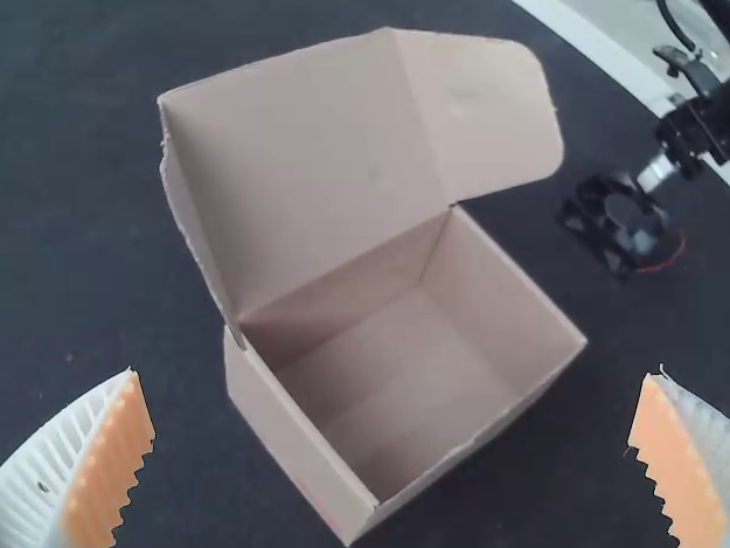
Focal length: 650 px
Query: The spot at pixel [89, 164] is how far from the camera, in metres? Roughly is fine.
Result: In this image, the depth of the spot at pixel [89, 164] is roughly 0.51 metres.
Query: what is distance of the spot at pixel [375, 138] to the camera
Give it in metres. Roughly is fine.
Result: In this image, the depth of the spot at pixel [375, 138] is roughly 0.38 metres.
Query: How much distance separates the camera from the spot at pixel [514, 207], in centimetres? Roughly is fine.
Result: From where the picture was taken, the spot at pixel [514, 207] is about 57 centimetres away.
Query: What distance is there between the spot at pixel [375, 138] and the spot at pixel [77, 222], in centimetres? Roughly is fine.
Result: The spot at pixel [375, 138] and the spot at pixel [77, 222] are 26 centimetres apart.
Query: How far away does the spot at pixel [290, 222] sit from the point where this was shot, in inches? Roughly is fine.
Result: The spot at pixel [290, 222] appears at a camera distance of 14 inches.
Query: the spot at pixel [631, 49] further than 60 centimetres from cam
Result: yes
